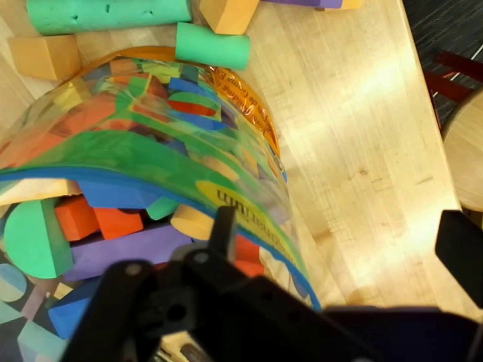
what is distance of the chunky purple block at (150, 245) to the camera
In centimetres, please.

roughly 37.7 centimetres

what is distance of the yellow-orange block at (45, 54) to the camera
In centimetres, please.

roughly 34.4 centimetres

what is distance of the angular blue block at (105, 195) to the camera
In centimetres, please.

roughly 33.4 centimetres

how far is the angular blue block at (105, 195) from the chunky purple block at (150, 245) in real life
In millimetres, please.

roughly 73 millimetres

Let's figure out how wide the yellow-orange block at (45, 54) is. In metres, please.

roughly 0.039 metres

